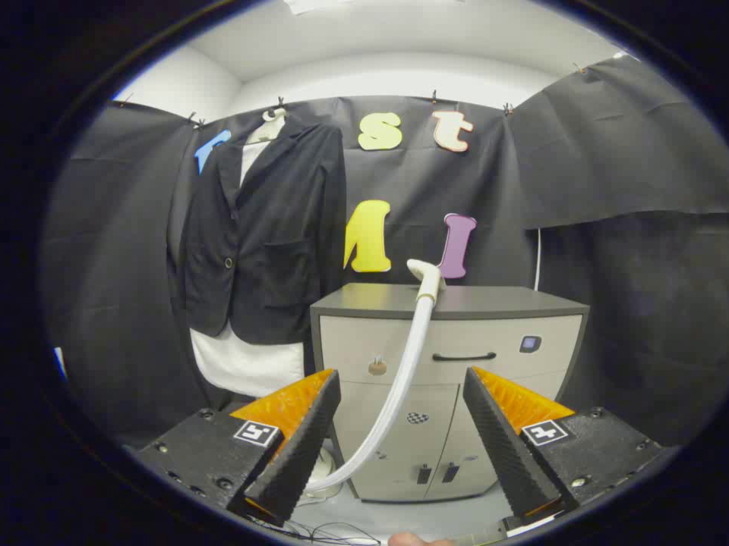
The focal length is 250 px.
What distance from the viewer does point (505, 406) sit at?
81 mm

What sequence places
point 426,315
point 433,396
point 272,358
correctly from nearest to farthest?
point 426,315, point 433,396, point 272,358

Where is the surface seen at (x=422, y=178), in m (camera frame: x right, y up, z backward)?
(0.215, 0.431, -0.898)

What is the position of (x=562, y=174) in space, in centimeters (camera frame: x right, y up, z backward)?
(65.0, 40.9, -58.2)

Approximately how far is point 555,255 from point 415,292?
65.8cm

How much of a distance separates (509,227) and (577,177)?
16.15 inches

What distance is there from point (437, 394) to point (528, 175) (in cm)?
97.0

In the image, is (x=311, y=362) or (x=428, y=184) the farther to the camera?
(x=428, y=184)

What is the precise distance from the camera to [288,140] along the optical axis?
1.644 ft

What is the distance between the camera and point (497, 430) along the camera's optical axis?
0.07 m

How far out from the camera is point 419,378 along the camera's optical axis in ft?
1.27

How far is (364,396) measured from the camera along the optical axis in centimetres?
40.1

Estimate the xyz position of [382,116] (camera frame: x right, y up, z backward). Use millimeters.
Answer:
(43, 814, -910)

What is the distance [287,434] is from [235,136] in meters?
0.76

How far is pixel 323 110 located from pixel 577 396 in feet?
5.81

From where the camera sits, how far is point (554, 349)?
0.36 m

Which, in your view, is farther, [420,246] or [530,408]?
[420,246]

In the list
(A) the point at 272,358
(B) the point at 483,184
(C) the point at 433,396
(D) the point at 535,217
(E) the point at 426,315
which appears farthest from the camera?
(B) the point at 483,184

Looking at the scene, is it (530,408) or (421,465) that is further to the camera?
(421,465)

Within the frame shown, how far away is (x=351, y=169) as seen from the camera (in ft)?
3.06

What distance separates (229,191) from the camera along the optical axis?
498 mm

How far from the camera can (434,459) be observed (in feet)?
1.33

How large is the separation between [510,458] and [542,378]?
47.3 cm
